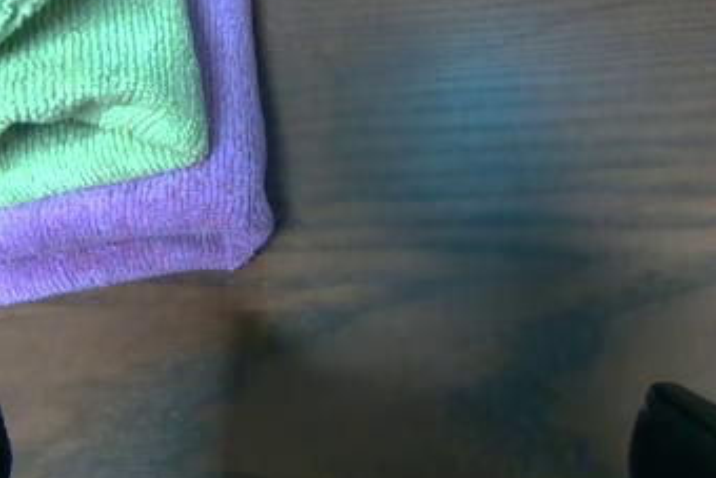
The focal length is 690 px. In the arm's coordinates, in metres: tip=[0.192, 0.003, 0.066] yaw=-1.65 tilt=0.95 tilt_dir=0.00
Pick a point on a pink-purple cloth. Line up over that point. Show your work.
Pink-purple cloth: at (182, 220)
Where the gripper would land: (336, 470)
Error right in the picture ~ -0.036 m
Error up in the picture ~ 0.055 m
Picture right, in the arm's axes = (cos(yaw), sin(yaw)) = (cos(-1.65), sin(-1.65)) = (-0.079, -0.997)
Picture up, in the arm's axes = (-sin(yaw), cos(yaw)) = (0.997, -0.079)
Move = error right * picture right + error up * picture up = -0.036 * (-0.079, -0.997) + 0.055 * (0.997, -0.079) = (0.058, 0.032) m
Goal = tip + move = (0.192, 0.003) + (0.058, 0.032) = (0.250, 0.035) m
Distance to move = sqrt(0.058**2 + 0.032**2) = 0.066 m
Lined up to begin with (within 0.02 m)? 0.066 >= 0.02, so no
